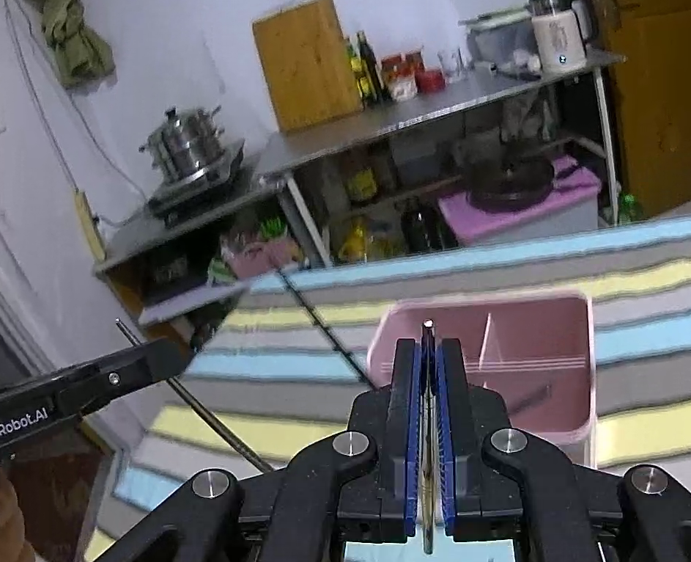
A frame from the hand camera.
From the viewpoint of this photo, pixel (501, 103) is 1.46 metres away.
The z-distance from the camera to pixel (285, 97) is 1.55 metres.
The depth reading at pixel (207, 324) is 1.65 metres.
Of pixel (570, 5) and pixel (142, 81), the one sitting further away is pixel (142, 81).
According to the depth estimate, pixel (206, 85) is 1.55 metres from the camera.
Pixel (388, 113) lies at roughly 1.35 metres from the camera.
